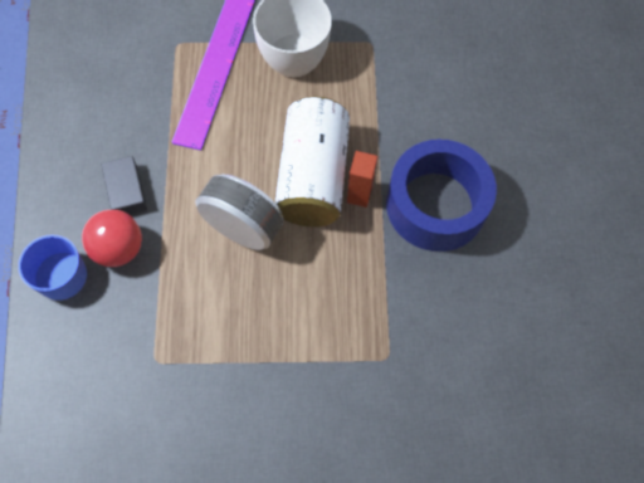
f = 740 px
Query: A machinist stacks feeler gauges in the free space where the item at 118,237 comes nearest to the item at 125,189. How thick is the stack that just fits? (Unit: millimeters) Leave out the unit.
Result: 7
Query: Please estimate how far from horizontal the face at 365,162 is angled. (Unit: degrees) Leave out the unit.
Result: 0
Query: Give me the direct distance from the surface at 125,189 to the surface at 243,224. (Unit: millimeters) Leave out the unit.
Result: 149
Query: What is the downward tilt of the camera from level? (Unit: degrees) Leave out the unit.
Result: 68
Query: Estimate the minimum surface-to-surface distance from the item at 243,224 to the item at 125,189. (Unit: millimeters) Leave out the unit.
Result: 62
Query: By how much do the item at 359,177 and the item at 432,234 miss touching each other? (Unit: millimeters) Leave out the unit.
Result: 17
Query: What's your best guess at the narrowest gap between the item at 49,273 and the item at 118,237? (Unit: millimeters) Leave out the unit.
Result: 7
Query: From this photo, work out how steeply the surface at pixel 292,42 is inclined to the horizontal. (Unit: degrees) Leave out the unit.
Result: 1
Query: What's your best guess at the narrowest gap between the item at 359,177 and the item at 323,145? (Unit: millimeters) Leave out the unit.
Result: 6
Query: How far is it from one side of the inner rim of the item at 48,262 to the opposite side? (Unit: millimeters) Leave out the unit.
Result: 54
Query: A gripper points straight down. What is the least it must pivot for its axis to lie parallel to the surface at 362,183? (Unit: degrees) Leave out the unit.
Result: 0
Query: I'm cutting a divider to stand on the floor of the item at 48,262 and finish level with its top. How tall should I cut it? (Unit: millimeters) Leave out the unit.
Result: 37
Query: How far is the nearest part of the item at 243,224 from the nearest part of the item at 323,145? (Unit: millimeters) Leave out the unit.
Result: 5
